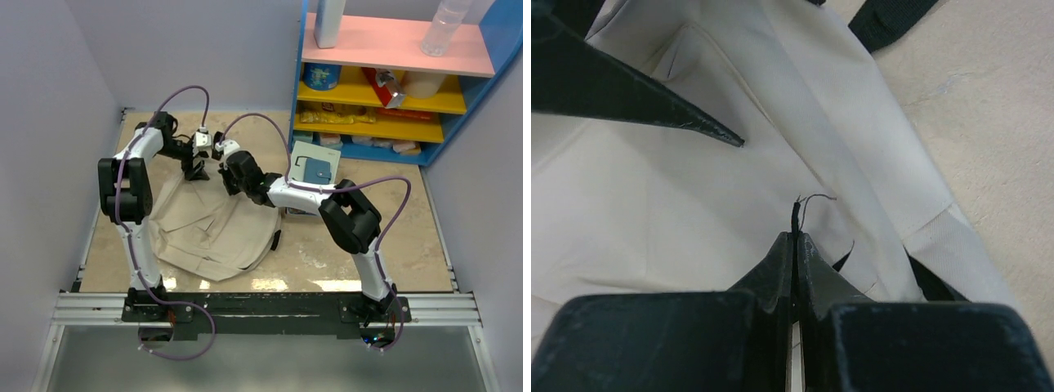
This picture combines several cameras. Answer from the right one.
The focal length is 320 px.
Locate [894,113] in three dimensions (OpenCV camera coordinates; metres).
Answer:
(0.055, -0.051, 0.185)

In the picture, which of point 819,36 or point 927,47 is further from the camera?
point 927,47

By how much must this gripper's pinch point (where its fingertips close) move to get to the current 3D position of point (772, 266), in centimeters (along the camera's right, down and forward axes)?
(-0.7, 0.2, -5.0)

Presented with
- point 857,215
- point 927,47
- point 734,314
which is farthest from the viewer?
point 927,47

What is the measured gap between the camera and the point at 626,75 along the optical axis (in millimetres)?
97

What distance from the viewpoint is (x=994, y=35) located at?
212mm

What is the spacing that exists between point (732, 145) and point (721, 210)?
0.135 feet

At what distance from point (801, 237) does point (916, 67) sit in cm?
15.5

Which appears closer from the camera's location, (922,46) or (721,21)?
(721,21)

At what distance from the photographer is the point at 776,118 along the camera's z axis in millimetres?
182

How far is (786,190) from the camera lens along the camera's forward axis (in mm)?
183

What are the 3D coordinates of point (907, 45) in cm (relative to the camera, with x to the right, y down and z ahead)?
(7.4, -10.7, 21.9)

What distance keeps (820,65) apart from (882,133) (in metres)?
0.054

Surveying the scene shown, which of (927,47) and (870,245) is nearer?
(870,245)

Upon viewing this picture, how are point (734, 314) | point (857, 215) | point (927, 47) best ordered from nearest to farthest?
point (734, 314) → point (857, 215) → point (927, 47)

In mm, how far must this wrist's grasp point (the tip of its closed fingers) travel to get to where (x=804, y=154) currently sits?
54

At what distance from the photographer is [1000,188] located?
20.2 centimetres

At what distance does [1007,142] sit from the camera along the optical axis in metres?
0.205

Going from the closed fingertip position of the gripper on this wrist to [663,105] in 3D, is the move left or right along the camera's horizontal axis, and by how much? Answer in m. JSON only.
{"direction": "left", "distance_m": 0.048}

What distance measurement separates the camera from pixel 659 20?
18.3 cm

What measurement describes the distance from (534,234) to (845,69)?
0.743 feet

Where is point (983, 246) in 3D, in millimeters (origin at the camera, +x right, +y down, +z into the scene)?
(114, 28, 196)

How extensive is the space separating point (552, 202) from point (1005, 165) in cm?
29.7

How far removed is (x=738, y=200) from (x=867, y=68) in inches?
4.19

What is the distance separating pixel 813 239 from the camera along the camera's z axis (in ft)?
0.594

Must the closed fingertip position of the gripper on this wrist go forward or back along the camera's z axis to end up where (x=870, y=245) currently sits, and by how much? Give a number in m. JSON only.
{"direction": "forward", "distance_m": 0.032}

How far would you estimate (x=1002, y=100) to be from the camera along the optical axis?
20.7 cm
